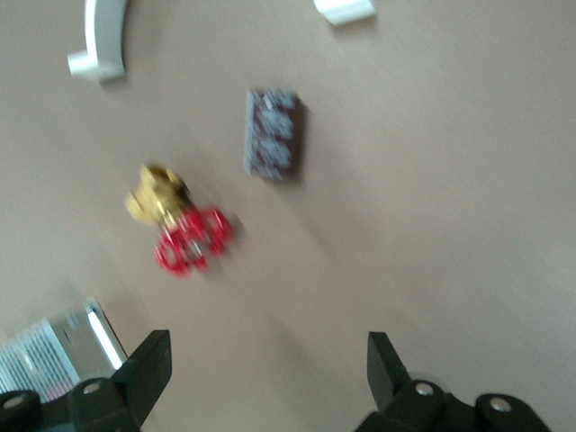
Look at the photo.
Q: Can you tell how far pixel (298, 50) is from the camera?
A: 21.0 cm
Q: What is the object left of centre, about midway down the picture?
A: It looks like a small brass-coloured valve with a red handle.
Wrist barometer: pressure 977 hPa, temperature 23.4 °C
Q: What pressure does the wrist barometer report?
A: 977 hPa
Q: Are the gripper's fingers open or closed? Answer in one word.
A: Open
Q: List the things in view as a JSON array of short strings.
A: ["curved silver-grey piece", "partly visible pale piece at the top edge", "dark brown block with bluish-white markings", "gold-coloured fitting with a red handle", "shiny silver ribbed object", "black gripper fingers"]
